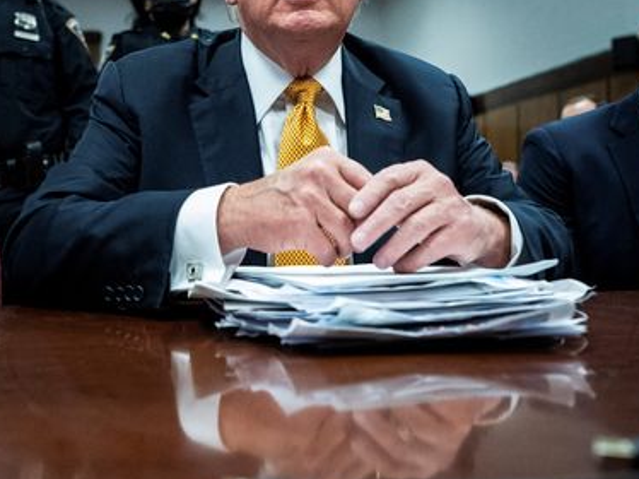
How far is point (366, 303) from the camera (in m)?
0.760
